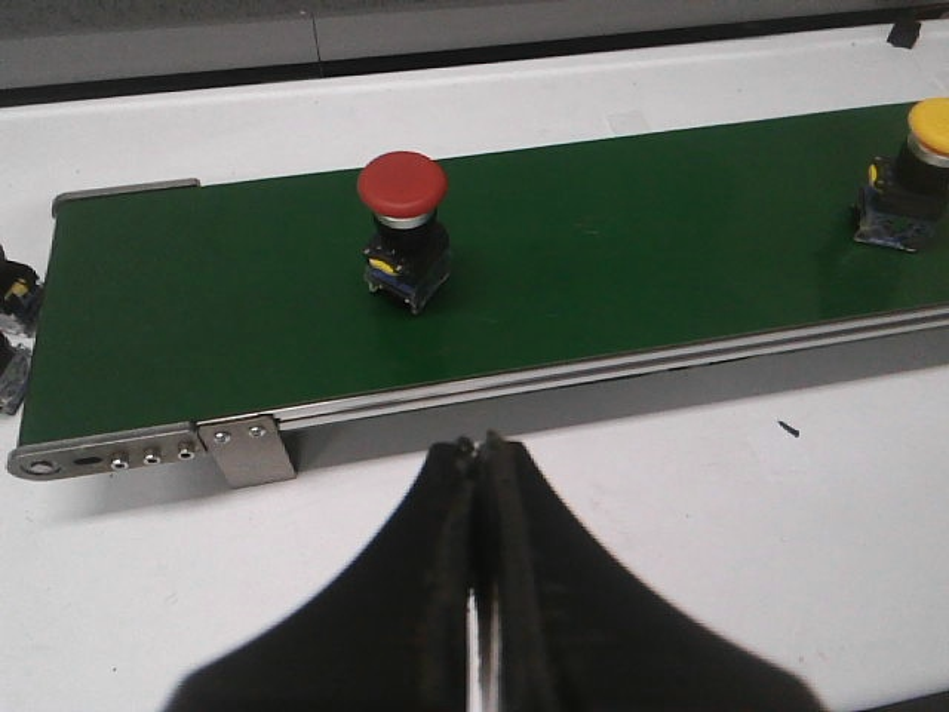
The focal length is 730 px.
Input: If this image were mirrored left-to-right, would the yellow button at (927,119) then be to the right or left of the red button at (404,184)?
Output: left
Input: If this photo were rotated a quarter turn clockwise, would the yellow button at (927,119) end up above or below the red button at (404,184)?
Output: below
